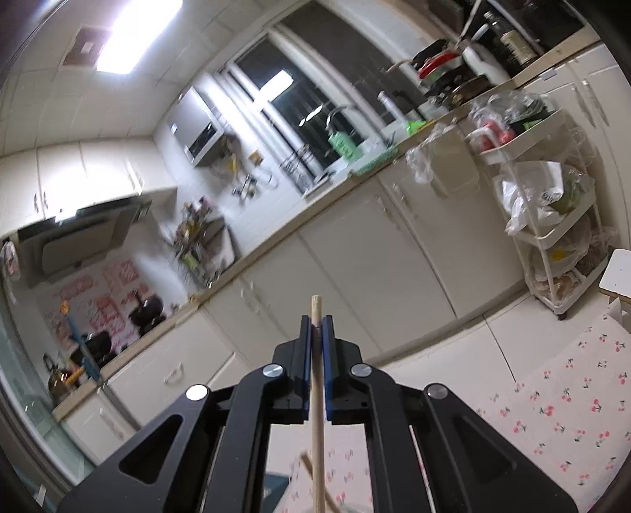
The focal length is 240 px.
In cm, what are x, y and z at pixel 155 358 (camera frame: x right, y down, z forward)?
(-73.9, 42.7, 86.9)

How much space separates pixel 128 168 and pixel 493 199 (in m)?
2.164

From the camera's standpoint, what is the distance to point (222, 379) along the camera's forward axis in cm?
111.1

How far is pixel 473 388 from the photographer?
600 millimetres

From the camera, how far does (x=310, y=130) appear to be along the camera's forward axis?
1450 millimetres

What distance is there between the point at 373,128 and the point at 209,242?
1344mm

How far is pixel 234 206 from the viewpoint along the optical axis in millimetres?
1597

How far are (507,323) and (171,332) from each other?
148.9cm

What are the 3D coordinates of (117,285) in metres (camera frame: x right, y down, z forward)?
(-1.413, 0.146, 1.284)

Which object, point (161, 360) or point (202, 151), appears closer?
point (161, 360)

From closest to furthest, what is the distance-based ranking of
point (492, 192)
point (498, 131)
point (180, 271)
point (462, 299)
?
1. point (498, 131)
2. point (492, 192)
3. point (462, 299)
4. point (180, 271)

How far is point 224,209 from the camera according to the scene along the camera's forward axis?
1.627 meters

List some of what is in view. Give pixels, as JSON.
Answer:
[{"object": "white stool", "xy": [619, 272]}]

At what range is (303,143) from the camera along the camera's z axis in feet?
4.842

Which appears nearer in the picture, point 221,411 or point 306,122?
point 221,411

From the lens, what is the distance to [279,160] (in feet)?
4.862

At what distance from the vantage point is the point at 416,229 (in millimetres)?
779

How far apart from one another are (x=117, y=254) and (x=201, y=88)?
1.427 metres
